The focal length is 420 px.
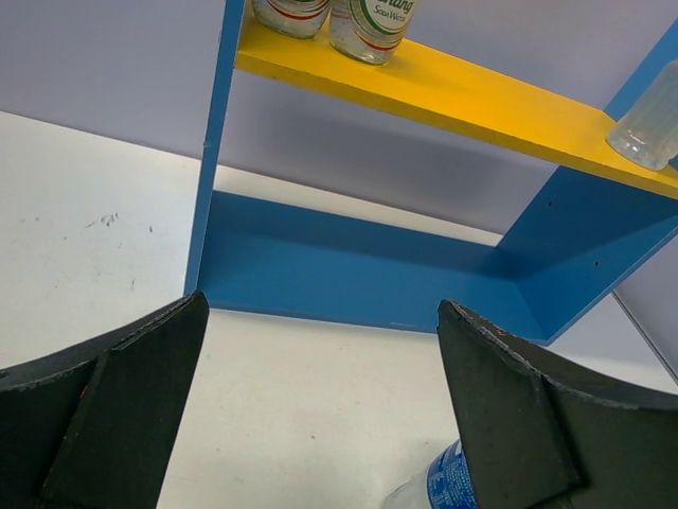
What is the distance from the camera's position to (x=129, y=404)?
0.097 meters

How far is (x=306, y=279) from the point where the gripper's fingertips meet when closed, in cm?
38.1

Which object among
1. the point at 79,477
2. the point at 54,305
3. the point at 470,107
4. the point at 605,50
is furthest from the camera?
the point at 605,50

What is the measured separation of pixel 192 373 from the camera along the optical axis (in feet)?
0.455

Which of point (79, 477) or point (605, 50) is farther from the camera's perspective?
point (605, 50)

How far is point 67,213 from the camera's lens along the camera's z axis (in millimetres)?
486

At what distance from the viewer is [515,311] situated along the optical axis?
625mm

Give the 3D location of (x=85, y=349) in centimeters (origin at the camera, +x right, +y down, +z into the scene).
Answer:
(-5.8, 2.1, 9.4)

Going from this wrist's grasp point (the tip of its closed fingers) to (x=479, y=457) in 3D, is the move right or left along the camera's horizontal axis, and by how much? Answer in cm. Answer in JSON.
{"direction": "right", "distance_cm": 4.2}

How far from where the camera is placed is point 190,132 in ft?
2.015

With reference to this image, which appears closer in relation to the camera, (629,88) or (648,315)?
(629,88)

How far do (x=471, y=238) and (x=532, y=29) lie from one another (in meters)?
0.335

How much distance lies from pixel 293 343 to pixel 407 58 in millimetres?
322

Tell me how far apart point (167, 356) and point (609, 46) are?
70.3 cm

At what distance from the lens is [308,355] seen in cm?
46.0

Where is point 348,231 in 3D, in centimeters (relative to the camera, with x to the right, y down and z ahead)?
(1.6, -3.8, 62.7)

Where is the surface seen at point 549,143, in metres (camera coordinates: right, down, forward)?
(0.190, -0.102, 0.368)

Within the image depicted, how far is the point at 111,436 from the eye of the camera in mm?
89

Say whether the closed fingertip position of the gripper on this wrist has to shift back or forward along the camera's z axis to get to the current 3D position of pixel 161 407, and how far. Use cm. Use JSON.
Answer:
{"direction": "back", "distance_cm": 3.6}

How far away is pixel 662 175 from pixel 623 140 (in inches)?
2.07

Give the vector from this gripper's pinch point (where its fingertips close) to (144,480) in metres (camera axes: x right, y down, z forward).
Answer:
(-0.043, 0.039, -0.045)

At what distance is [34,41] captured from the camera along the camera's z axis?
0.518 metres

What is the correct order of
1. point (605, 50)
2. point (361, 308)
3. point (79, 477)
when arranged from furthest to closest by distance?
point (605, 50) → point (361, 308) → point (79, 477)

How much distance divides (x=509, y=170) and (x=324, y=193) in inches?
12.36

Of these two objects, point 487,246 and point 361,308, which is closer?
point 361,308

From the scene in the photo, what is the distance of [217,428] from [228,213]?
293 mm

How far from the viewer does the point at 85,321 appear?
1.315ft
